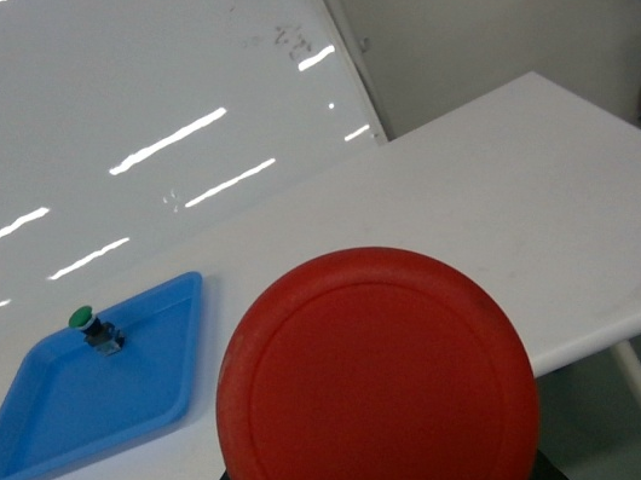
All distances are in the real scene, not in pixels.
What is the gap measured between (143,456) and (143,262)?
412mm

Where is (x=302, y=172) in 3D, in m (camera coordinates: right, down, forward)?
(-0.029, -0.114, 0.830)

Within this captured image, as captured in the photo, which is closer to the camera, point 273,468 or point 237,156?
point 273,468

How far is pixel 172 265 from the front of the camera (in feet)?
2.64

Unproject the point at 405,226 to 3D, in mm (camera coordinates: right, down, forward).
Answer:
(109, -17, 624)

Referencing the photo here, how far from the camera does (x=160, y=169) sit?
83.1 centimetres

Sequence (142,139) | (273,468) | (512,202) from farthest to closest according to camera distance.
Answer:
(142,139) > (512,202) > (273,468)

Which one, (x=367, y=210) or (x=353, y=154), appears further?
(x=353, y=154)

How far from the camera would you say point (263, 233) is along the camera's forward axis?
29.77 inches

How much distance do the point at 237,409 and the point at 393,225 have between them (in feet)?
1.92

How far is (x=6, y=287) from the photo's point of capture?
88.2 centimetres

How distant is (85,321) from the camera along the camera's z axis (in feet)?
2.09

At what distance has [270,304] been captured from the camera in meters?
0.07

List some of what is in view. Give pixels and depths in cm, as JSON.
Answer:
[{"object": "red button", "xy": [377, 414], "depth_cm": 6.3}]

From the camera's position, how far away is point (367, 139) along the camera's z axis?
818 millimetres

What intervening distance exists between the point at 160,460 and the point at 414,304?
0.52 meters

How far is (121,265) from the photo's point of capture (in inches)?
34.10
